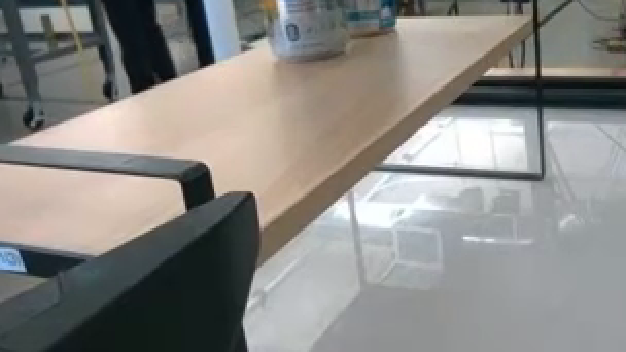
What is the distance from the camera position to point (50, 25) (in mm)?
3782

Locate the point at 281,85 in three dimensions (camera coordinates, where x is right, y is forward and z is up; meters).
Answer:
(-0.018, 0.421, 0.056)

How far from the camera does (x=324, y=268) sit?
51.6 centimetres

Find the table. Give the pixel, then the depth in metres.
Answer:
[178, 118], 0.382 metres

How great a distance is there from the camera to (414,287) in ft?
1.531

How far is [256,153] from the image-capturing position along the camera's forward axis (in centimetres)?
31.3

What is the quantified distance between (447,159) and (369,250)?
177mm

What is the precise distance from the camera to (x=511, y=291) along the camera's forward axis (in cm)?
43.6

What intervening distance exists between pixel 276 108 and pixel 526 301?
0.662ft

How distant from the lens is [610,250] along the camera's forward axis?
45.3 centimetres

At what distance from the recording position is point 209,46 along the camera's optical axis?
8.255ft

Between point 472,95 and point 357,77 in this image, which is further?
point 472,95

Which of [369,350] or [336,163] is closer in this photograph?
[336,163]

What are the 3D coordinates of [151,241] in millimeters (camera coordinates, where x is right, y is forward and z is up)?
(-20, 91, -8)

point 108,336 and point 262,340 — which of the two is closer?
point 108,336

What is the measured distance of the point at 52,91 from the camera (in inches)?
147.64

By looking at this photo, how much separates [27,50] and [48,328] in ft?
12.314

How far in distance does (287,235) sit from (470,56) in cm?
23.1
